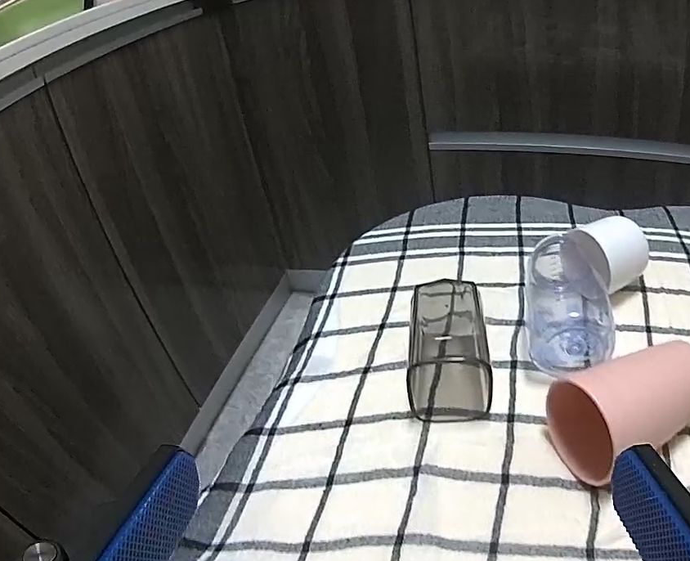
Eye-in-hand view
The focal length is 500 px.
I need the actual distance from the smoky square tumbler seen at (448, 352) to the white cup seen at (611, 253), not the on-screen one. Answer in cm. 17.9cm
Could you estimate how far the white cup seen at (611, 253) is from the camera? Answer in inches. Somewhere near 14.7in.
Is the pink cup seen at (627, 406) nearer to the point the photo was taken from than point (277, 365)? Yes
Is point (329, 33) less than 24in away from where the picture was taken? No
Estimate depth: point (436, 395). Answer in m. Estimated at 0.362m.
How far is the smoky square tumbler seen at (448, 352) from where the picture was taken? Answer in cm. 31.4cm, roughly.
